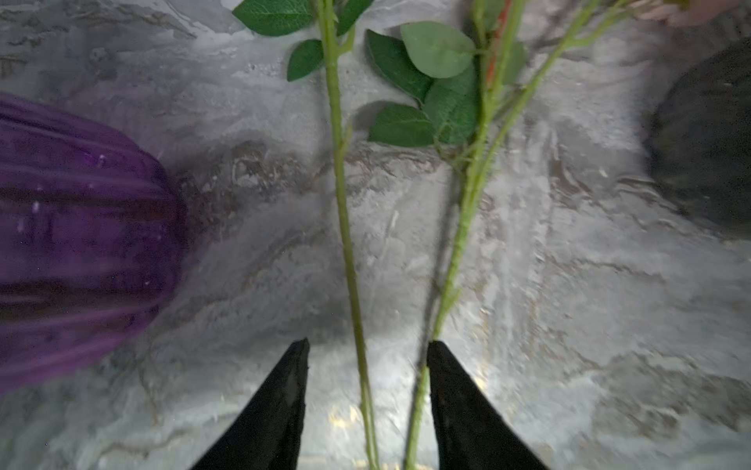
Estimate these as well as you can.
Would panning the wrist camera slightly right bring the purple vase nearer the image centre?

no

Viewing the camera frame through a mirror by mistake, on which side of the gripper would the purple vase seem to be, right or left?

right

